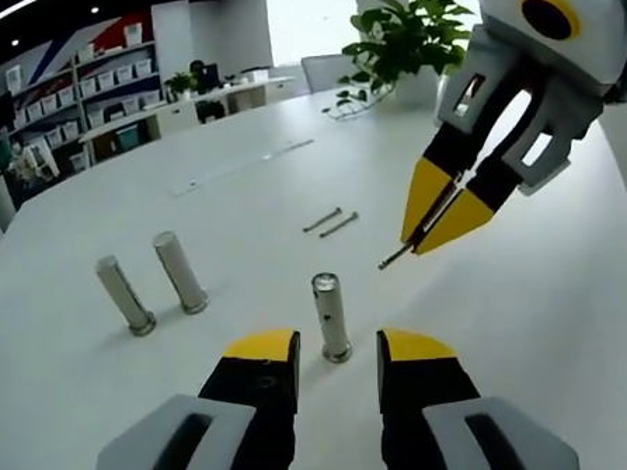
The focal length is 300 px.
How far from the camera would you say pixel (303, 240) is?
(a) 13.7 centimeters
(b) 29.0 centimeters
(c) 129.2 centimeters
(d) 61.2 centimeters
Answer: (b)
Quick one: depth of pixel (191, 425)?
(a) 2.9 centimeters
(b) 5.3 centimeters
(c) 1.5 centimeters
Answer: (b)
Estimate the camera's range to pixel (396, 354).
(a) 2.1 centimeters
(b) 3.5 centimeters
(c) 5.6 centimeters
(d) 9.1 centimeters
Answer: (d)
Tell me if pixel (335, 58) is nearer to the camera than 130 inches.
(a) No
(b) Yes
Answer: (b)
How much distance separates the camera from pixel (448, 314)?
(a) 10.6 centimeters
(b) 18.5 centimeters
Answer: (b)
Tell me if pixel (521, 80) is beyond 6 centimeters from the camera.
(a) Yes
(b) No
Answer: (a)
